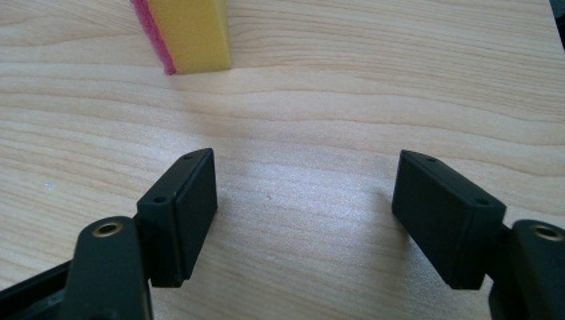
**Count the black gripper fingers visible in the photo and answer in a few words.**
Two gripper fingers.

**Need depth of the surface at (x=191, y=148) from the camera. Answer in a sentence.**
I'd say 4.7 in.

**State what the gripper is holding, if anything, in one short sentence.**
The gripper is not holding anything.

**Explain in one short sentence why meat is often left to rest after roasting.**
Resting helps the meat keep its juices when it is cut.

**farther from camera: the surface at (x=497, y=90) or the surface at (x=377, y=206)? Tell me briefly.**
The surface at (x=497, y=90), I'd say.

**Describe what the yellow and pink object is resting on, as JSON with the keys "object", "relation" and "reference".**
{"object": "yellow and pink sponge", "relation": "on", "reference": "light wood-grain surface"}

